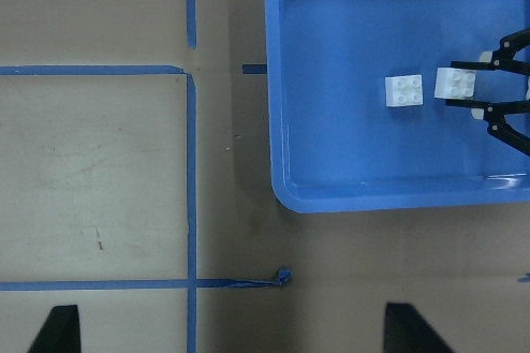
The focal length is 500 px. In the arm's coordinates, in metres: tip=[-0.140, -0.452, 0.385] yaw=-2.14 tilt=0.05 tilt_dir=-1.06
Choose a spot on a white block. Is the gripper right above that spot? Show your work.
White block: at (403, 90)
Spot straight below the gripper: (199, 160)
Error right in the picture ≈ 0.218 m
Error up in the picture ≈ 0.074 m
Picture right, in the arm's axes = (cos(yaw), sin(yaw)) = (cos(-2.14), sin(-2.14)) = (-0.539, -0.842)
Picture up, in the arm's axes = (-sin(yaw), cos(yaw)) = (0.842, -0.539)
Move = error right · picture right + error up · picture up = 0.218 · (-0.539, -0.842) + 0.074 · (0.842, -0.539) = (-0.055, -0.223) m
Target = tip + move = (-0.140, -0.452) + (-0.055, -0.223) = (-0.195, -0.675) m
Distance to move = √((-0.055)² + (-0.223)²) = 0.230 m
Lined up (within 0.02 m)? 0.230 ≥ 0.02, so no
